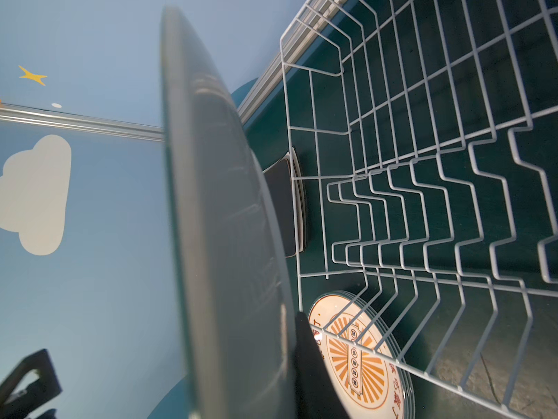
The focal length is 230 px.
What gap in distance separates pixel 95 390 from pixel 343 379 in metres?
0.654

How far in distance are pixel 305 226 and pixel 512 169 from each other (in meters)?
0.327

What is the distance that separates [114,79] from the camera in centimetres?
53.9

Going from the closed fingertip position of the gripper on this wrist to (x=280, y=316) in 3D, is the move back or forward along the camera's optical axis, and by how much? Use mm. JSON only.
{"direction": "back", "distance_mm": 18}

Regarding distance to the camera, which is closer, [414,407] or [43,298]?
[414,407]

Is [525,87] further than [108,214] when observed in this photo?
No

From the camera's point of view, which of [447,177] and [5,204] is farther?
[5,204]

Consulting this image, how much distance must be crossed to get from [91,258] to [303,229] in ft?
2.029

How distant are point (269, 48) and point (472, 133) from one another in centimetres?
42.0

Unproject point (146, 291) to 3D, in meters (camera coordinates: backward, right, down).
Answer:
(-0.727, -0.408, 0.232)

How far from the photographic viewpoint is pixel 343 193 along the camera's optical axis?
1.395 feet

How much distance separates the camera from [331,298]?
0.438 meters

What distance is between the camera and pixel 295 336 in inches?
3.07

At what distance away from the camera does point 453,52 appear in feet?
0.871

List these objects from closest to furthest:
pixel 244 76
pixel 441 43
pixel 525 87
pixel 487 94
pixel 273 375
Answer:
pixel 273 375 → pixel 525 87 → pixel 487 94 → pixel 441 43 → pixel 244 76

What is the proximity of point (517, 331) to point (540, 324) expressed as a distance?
0.065 feet

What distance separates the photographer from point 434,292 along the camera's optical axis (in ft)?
1.002

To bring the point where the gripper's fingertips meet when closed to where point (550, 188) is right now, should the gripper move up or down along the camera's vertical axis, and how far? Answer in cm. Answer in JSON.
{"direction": "up", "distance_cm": 6.1}

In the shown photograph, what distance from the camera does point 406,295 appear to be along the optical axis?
1.103ft

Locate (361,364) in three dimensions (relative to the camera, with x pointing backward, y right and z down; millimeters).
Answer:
(-393, 131, 229)

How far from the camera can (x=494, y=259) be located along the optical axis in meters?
0.217

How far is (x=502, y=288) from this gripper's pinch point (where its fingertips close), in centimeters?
27.3

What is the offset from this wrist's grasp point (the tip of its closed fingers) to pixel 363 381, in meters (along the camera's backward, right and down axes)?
(-0.292, 0.135, 0.207)

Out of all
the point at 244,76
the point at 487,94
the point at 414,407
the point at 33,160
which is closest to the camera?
the point at 487,94

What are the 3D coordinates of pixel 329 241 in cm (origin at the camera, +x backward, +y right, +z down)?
(-46.3, 9.8, 5.5)

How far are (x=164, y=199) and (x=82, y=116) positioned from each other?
32.3cm

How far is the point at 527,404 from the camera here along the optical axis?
0.794 ft
